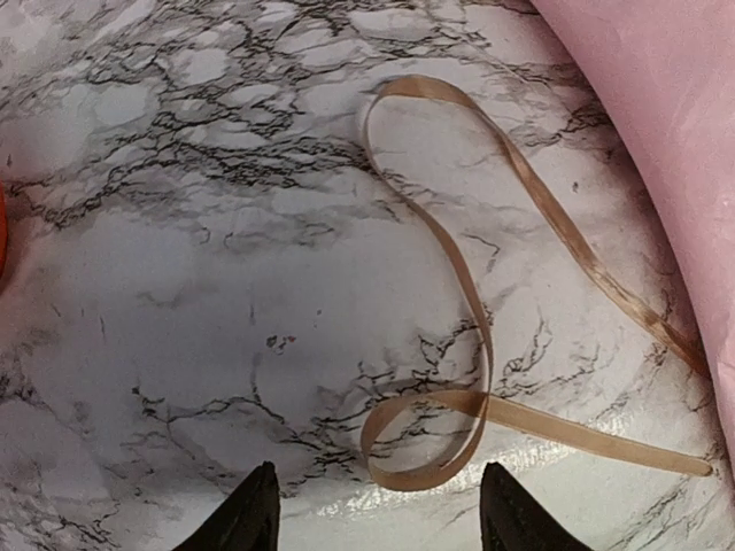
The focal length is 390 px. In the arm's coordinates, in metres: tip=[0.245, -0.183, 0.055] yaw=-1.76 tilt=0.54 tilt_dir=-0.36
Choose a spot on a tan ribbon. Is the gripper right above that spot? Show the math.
Tan ribbon: pixel (478, 404)
Going straight down, the gripper lands at: (366, 436)
Offset right in the image ≈ 0.044 m
Offset up in the image ≈ 0.010 m
Image right, in the arm's axes = (cos(yaw), sin(yaw)) = (cos(-1.76), sin(-1.76)) = (-0.188, -0.982)
Image up, in the arm's axes = (-sin(yaw), cos(yaw)) = (0.982, -0.188)
Move = offset right * image right + offset up * image up = 0.044 * (-0.188, -0.982) + 0.010 * (0.982, -0.188) = (0.002, -0.045) m
New position = tip + move = (0.245, -0.183) + (0.002, -0.045) = (0.247, -0.228) m
Distance to move = sqrt(0.002^2 + (-0.045)^2) = 0.045 m
Lined up (within 0.02 m)? 0.045 >= 0.02, so no
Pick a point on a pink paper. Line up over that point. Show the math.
Pink paper: pixel (657, 57)
Going straight down, the gripper lands at: (366, 436)
Offset right in the image ≈ 0.113 m
Offset up in the image ≈ 0.142 m
Image right, in the arm's axes = (cos(yaw), sin(yaw)) = (cos(-1.76), sin(-1.76)) = (-0.188, -0.982)
Image up, in the arm's axes = (-sin(yaw), cos(yaw)) = (0.982, -0.188)
Move = offset right * image right + offset up * image up = 0.113 * (-0.188, -0.982) + 0.142 * (0.982, -0.188) = (0.118, -0.138) m
New position = tip + move = (0.245, -0.183) + (0.118, -0.138) = (0.363, -0.321) m
Distance to move = sqrt(0.118^2 + (-0.138)^2) = 0.182 m
Lined up before the move (within 0.02 m)? 0.182 >= 0.02, so no
